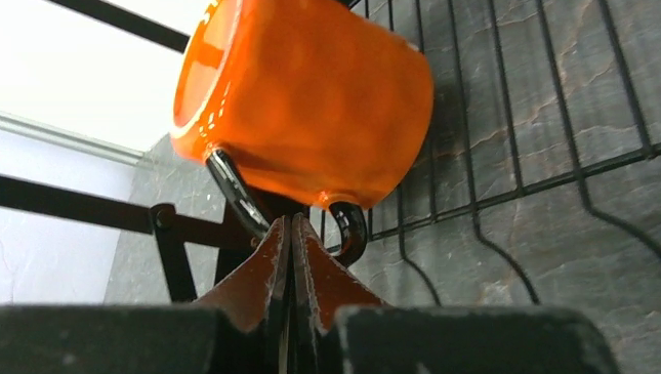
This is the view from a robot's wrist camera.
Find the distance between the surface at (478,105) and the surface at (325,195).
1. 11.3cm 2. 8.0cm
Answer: 2.
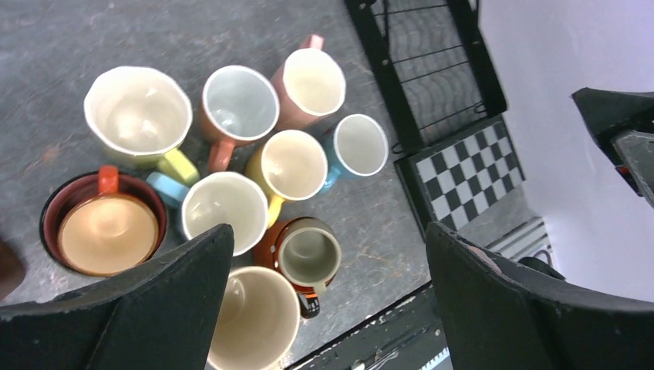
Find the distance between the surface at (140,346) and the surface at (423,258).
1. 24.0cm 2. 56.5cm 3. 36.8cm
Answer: 2.
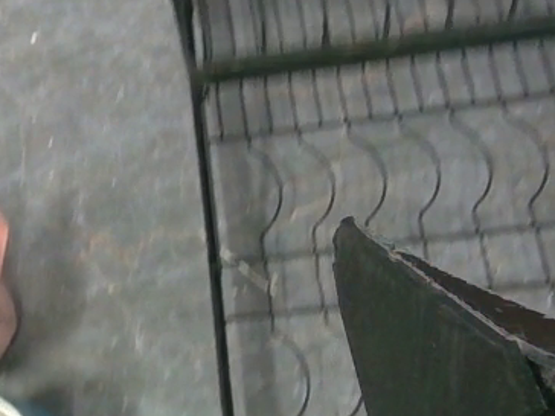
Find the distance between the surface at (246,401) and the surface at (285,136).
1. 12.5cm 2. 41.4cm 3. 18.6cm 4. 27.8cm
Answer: 3.
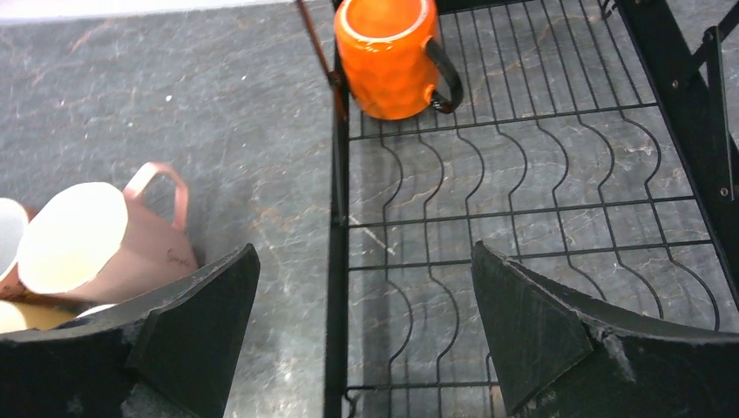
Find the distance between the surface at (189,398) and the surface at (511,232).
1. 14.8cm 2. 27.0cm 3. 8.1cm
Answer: 2.
